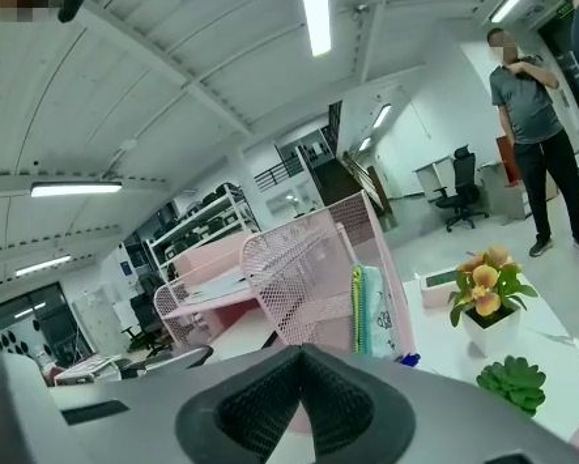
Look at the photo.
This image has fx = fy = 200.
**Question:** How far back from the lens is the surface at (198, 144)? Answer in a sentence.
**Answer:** The range from the camera to the surface at (198, 144) is 298.8 cm.

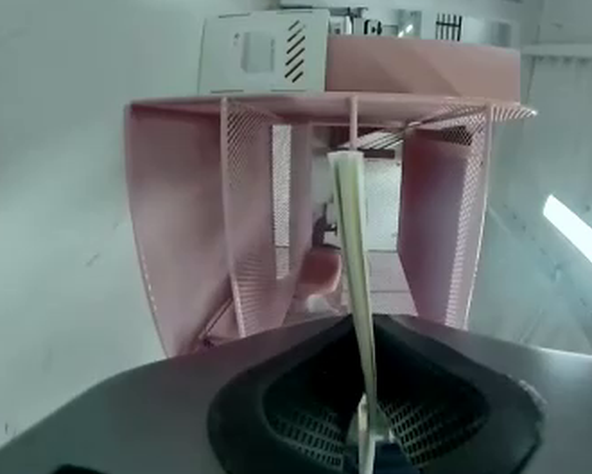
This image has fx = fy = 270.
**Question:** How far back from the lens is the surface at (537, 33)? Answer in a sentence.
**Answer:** The range from the camera to the surface at (537, 33) is 160.7 cm.

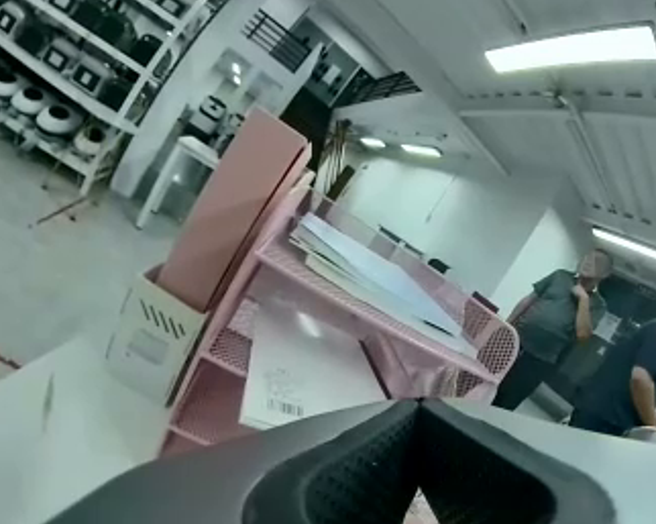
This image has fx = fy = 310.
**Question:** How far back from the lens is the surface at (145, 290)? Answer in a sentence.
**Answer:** The range from the camera to the surface at (145, 290) is 30.0 cm.

